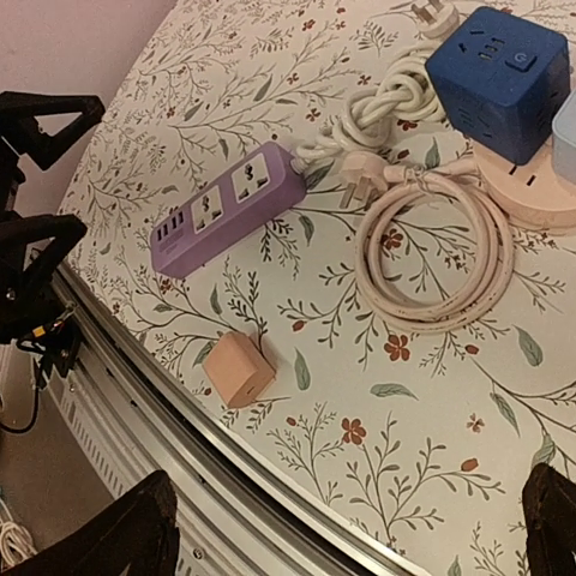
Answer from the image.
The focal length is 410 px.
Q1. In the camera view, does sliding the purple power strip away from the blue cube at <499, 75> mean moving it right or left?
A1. left

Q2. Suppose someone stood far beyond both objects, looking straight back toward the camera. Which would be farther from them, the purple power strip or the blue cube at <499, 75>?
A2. the blue cube

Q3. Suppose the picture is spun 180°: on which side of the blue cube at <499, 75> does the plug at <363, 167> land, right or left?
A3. right

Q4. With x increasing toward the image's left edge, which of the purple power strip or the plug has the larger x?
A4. the purple power strip

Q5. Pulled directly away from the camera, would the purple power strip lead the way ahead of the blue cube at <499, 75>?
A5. yes

